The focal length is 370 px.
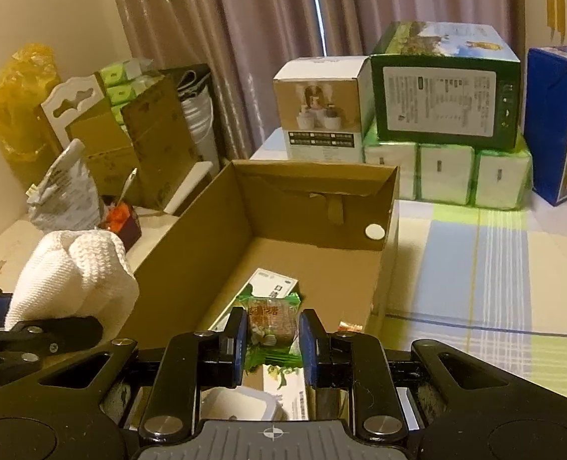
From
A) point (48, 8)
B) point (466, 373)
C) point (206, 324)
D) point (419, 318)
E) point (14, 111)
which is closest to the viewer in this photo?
point (466, 373)

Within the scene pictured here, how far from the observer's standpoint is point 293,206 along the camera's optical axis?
481 mm

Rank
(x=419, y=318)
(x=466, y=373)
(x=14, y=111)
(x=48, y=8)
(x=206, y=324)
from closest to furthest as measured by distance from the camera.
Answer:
(x=466, y=373) → (x=419, y=318) → (x=206, y=324) → (x=14, y=111) → (x=48, y=8)

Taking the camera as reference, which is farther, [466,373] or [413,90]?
[413,90]

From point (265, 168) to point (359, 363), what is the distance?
39.5 centimetres

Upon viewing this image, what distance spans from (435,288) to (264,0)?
1.45m

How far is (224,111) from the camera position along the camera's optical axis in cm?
170.8

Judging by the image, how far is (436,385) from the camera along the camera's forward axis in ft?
0.23

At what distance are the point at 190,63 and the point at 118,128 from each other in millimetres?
779

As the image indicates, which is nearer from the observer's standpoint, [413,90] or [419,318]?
[419,318]

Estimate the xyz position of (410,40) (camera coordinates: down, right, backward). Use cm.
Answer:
(-28.1, 19.0, -48.1)

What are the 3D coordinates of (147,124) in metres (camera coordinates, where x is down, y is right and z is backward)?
(-0.365, -0.467, -1.193)

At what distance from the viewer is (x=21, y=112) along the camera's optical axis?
1.15 meters

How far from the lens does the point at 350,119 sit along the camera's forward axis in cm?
54.7

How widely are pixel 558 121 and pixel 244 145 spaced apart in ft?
5.08

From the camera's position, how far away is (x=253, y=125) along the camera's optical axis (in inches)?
69.66

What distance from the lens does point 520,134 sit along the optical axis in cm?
48.4

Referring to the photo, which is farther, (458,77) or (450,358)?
(458,77)

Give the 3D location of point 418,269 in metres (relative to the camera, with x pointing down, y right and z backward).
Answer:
(0.050, 0.171, -0.450)

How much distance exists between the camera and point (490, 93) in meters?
0.41

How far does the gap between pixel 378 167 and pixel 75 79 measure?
56.37 inches

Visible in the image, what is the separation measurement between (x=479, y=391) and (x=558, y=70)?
520 millimetres

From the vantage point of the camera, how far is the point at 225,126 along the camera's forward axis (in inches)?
69.17
